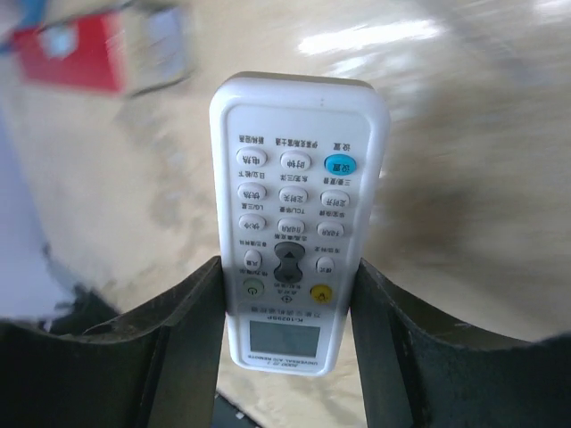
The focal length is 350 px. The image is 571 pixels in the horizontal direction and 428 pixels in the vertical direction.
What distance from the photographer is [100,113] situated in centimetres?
32.9

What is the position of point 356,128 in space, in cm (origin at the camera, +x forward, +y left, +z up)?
(9.3, -1.7, 2.4)

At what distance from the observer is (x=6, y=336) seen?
0.037 m

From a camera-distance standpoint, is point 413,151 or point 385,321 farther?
point 413,151

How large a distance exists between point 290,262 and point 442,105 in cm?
7.9

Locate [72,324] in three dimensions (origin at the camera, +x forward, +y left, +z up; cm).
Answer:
(52.6, 33.4, -15.9)

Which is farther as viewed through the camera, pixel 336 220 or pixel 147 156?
pixel 147 156

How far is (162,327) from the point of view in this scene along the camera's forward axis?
0.241 feet

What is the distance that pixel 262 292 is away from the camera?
0.130 m

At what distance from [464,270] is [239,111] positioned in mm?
109

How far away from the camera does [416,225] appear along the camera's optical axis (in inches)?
5.89

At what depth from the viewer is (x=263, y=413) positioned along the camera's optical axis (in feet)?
1.001

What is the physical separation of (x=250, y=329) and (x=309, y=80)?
0.098 meters

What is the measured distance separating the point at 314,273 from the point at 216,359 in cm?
4.5

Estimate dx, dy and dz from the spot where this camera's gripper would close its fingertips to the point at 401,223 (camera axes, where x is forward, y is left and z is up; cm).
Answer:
(0.5, -4.9, 1.6)

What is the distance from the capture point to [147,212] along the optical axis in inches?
12.99

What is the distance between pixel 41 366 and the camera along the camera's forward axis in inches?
1.66

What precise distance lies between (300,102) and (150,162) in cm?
23.9

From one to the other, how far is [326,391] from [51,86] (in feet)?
0.978

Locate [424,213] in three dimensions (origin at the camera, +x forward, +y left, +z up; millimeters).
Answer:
(146, -55, 2)

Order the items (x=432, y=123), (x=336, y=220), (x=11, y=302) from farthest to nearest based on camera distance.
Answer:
(x=11, y=302)
(x=432, y=123)
(x=336, y=220)

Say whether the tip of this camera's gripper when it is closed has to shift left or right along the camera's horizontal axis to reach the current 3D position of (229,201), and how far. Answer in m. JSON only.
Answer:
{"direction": "left", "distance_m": 0.018}

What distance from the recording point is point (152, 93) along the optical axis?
25.6 centimetres

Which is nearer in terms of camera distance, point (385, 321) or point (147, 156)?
point (385, 321)

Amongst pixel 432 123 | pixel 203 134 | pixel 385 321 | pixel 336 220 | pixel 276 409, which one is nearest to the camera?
pixel 385 321

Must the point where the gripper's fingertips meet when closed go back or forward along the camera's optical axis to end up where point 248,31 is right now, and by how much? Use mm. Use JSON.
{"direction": "forward", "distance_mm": 28}

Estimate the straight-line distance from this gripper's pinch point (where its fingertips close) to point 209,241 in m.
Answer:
0.136
